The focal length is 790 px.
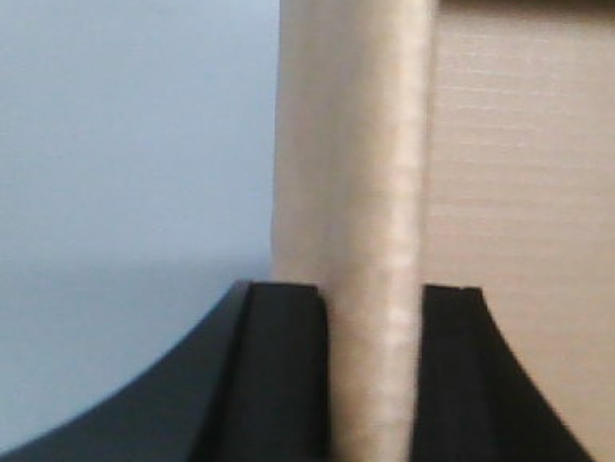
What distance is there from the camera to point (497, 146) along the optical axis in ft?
1.06

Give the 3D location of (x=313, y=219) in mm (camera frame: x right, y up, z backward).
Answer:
(1, 2, -126)

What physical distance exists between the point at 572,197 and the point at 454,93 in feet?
0.22

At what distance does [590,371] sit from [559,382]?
14 millimetres

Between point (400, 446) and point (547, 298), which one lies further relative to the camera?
point (547, 298)

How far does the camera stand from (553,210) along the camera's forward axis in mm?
326

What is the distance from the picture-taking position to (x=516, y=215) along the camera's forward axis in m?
0.33

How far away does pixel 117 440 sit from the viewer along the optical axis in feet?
0.25

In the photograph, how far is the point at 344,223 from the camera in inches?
4.10

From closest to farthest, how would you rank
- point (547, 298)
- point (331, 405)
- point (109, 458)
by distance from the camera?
point (109, 458), point (331, 405), point (547, 298)

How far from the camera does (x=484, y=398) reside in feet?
0.29

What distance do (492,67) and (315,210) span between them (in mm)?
222

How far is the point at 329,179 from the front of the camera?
11.5 centimetres

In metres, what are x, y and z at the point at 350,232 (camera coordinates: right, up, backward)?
(0.006, 0.000, -0.102)

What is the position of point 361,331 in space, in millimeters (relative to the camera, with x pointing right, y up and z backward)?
(7, -12, -97)

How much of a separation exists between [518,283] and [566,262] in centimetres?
2.3

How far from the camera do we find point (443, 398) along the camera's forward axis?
8.9 cm

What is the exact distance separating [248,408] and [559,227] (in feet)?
0.87

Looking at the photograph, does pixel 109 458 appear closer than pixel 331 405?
Yes

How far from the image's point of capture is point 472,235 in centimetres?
32.1

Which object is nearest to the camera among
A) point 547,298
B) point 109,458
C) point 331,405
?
point 109,458

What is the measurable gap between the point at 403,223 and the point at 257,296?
0.03 metres
